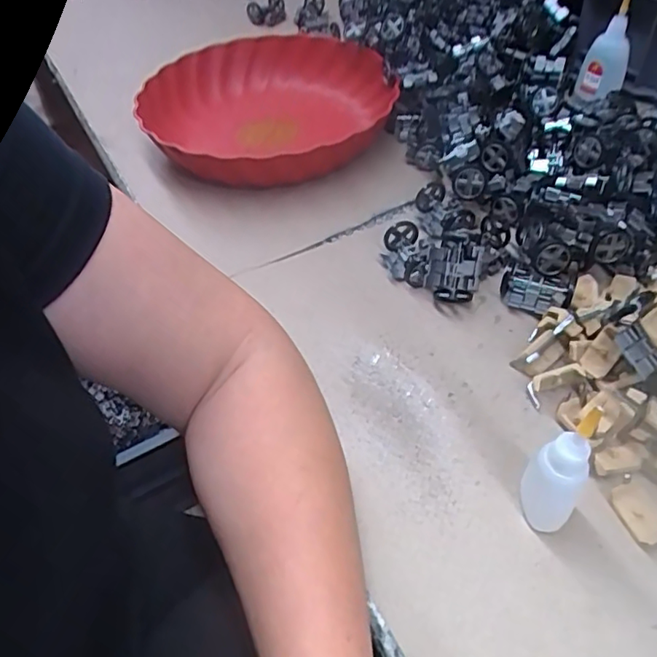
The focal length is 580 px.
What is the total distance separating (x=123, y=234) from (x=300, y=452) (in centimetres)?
13.3

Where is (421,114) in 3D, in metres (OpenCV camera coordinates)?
(0.094, -0.217, 0.592)

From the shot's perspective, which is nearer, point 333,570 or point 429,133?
point 333,570

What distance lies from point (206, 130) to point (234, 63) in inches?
4.95

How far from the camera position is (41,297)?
0.824 ft

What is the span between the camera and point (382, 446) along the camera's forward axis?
0.352 m

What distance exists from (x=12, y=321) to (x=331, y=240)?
0.295m

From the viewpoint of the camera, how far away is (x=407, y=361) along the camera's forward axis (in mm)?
389

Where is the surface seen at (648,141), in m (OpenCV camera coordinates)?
(0.273, -0.159, 0.498)

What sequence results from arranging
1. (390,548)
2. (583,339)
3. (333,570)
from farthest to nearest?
(583,339)
(390,548)
(333,570)

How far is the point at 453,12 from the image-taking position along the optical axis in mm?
761

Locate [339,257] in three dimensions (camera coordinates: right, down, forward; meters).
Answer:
(0.009, -0.058, 0.478)

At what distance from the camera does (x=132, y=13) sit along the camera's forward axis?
1.015 meters

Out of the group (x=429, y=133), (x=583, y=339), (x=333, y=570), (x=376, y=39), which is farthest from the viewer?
(x=376, y=39)

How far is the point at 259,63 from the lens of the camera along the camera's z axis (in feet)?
2.276

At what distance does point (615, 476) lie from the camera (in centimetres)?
32.3

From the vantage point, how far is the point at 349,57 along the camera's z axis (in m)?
0.688

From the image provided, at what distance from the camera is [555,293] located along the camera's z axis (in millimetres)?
419

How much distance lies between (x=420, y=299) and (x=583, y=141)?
0.632ft

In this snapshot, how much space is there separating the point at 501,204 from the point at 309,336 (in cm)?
20.6

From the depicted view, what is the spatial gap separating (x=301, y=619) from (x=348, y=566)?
0.105 feet

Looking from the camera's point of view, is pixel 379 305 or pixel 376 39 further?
pixel 376 39

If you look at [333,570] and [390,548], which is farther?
[390,548]
